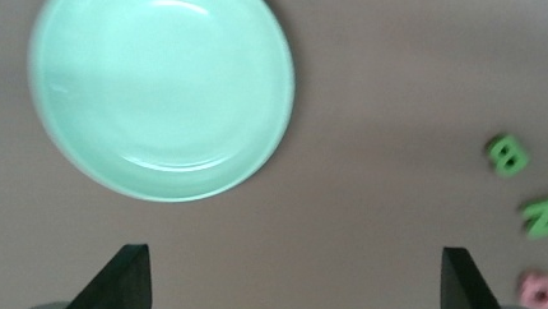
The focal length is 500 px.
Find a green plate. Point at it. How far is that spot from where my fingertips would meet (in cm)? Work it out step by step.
Where the fingertips would meet: at (295, 274), depth ≈ 16.4 cm
Green plate: at (162, 72), depth ≈ 39.7 cm
Forward = object depth - fingertip depth = 39.7 - 16.4 = 23.3 cm
Right of the fingertips ≈ -12.2 cm
Down from the fingertips ≈ -7.4 cm
Total distance = √(forward² + right² + down²) = √(23.3² + (-12.2)² + (-7.4)²) = 27.3 cm
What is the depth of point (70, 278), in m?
0.443
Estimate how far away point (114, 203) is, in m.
0.426
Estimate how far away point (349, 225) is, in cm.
43.0
